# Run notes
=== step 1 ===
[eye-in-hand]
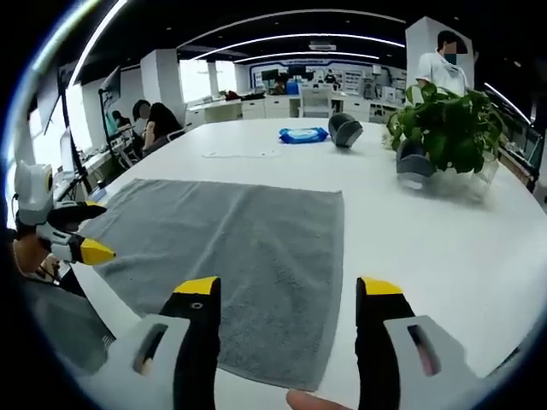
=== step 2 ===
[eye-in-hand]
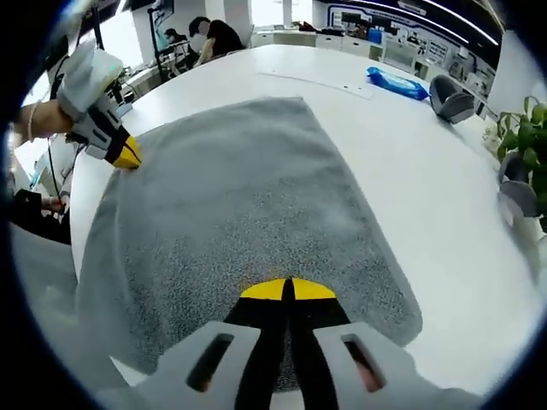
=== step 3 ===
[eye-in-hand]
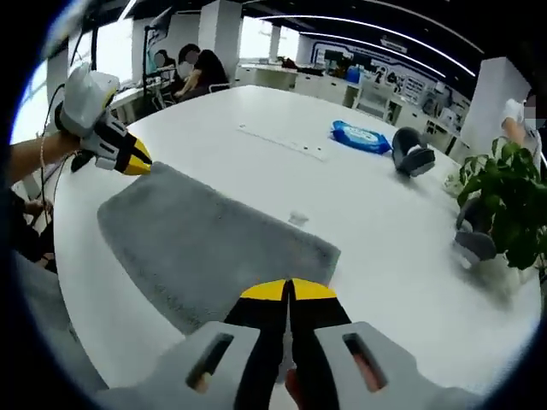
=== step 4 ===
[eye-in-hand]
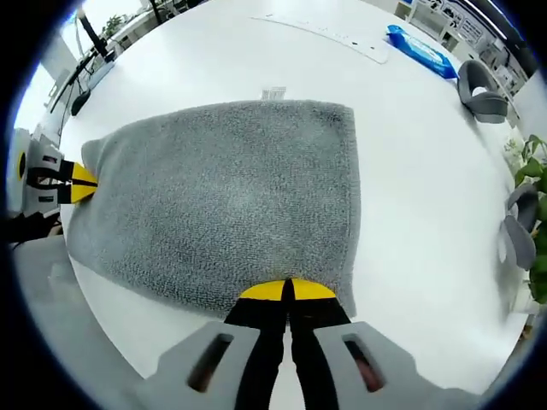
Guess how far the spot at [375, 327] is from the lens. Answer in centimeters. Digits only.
11

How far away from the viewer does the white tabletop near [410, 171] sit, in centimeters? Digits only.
14

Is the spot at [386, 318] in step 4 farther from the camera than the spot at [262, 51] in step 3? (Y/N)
N

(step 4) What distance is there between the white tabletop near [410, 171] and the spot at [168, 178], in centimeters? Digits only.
22

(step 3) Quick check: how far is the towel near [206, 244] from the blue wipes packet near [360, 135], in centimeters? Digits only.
47

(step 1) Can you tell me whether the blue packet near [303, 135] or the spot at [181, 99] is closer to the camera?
blue packet near [303, 135]

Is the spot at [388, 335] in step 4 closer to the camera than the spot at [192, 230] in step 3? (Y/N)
Y

